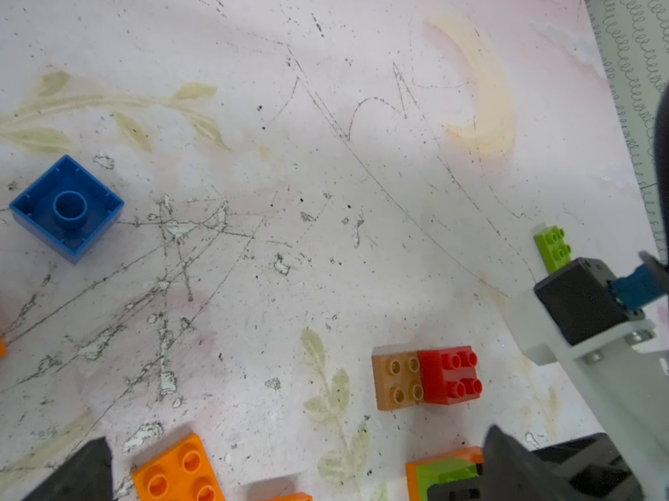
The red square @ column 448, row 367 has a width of 0.036 m.
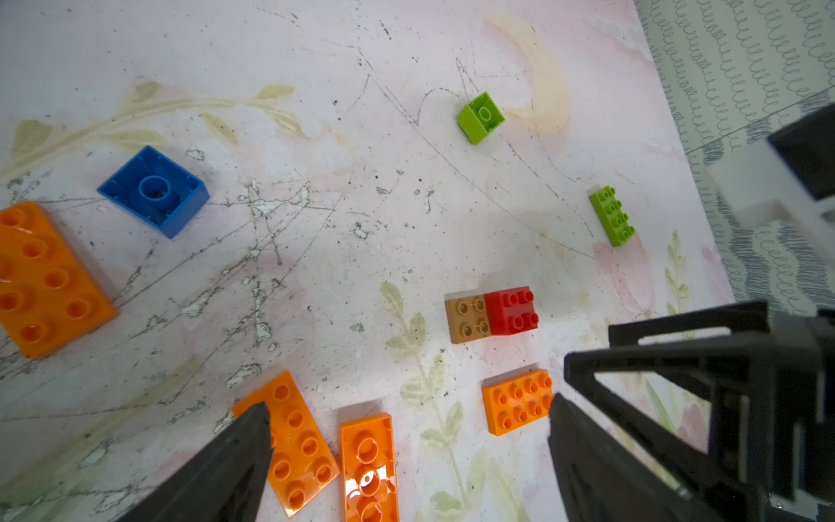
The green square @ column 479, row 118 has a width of 0.040 m.
